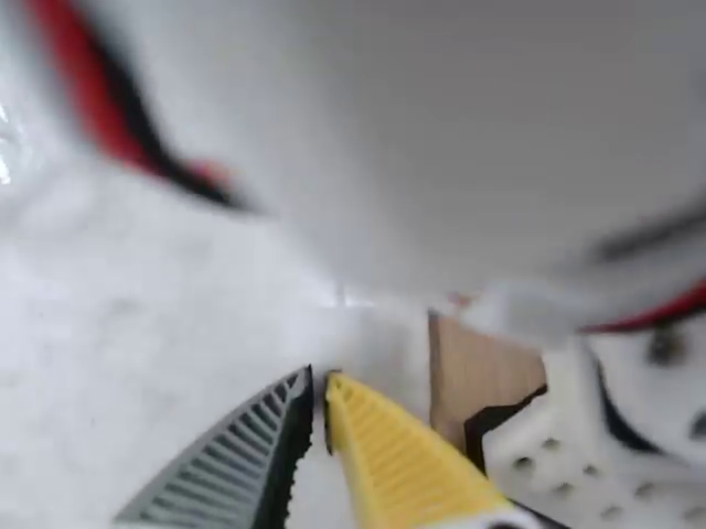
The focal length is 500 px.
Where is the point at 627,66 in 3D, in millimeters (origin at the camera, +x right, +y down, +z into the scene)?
(70, -51, 128)

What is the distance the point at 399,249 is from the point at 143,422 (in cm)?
9.5

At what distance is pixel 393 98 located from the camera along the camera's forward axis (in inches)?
5.40

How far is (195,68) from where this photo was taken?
14.5 centimetres

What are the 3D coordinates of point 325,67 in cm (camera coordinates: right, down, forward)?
(-0.8, -5.5, 13.9)

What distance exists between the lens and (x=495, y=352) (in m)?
0.13

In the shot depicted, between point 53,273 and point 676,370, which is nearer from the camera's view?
point 676,370

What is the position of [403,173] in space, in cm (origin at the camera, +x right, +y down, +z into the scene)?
(1.4, -2.6, 13.8)

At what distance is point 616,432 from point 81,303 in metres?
0.16

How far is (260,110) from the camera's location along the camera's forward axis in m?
0.14

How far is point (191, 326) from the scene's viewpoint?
0.491 ft

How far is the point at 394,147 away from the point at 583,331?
0.07 meters

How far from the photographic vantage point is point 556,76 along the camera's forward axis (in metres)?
0.13

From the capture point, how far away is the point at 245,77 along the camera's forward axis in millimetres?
143

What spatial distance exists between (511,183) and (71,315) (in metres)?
0.14

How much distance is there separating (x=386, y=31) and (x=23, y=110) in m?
0.11

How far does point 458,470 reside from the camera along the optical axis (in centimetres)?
8.7

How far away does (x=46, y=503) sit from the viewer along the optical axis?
6.34 inches

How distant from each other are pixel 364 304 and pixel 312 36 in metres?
0.08
